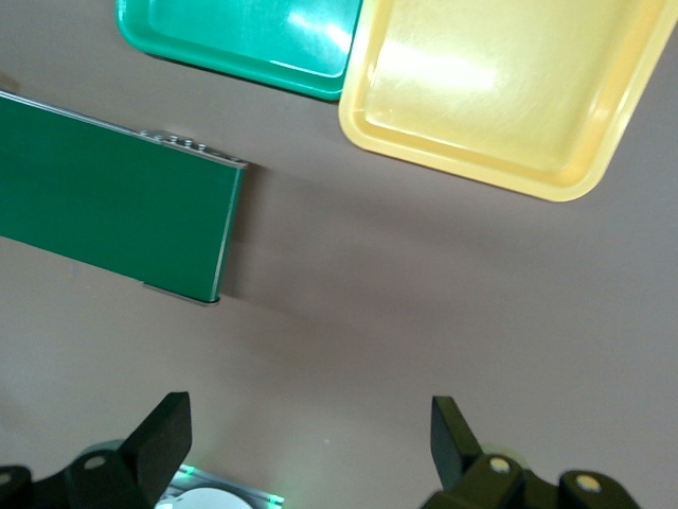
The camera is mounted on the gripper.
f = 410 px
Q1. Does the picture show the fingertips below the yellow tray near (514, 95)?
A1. yes

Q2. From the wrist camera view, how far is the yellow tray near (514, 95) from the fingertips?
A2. 14.7 inches

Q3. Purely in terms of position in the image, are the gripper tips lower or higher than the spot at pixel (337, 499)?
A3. higher

